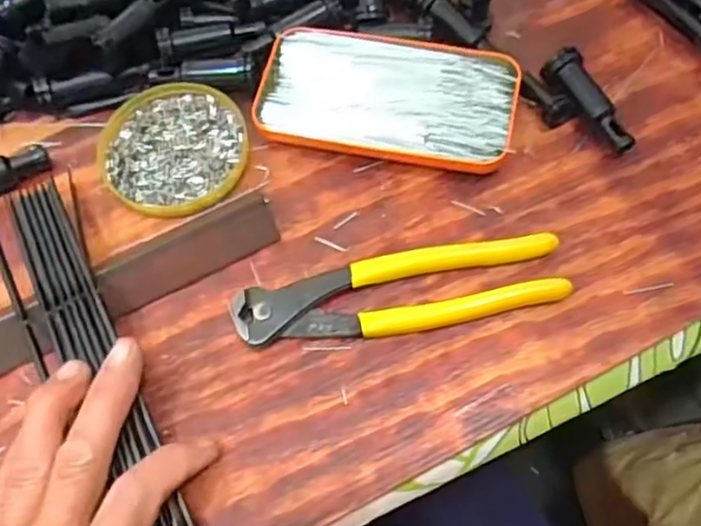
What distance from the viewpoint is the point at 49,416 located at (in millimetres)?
285

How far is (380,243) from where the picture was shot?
1.162ft

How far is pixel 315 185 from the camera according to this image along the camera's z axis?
0.37m

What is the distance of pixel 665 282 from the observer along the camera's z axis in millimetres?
337

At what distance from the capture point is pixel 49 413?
0.935ft

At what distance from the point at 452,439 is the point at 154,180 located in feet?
0.70

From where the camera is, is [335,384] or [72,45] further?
[72,45]

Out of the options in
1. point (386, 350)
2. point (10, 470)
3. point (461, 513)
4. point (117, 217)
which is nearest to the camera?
point (10, 470)

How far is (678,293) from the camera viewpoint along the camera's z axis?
0.33m

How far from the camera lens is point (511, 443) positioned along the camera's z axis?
1.106 ft

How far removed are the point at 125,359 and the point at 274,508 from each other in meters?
0.10

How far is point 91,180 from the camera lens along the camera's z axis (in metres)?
0.38

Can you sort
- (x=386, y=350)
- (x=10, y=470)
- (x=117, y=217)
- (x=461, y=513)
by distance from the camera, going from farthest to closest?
(x=461, y=513), (x=117, y=217), (x=386, y=350), (x=10, y=470)

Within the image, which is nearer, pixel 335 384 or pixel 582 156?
pixel 335 384

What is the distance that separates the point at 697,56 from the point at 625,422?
2.487ft

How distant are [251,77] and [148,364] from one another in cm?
17.3

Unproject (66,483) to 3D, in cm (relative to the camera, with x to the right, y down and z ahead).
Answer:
(-11.9, 9.2, 27.5)

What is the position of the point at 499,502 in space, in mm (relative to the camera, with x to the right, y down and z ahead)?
(106, 170, 467)

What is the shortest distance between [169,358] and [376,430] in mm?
110

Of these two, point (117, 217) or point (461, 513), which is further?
point (461, 513)

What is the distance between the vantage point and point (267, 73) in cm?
38.4

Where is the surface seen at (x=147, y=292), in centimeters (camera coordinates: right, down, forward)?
(-10.6, 1.6, 34.4)

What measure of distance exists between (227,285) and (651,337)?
0.715 ft
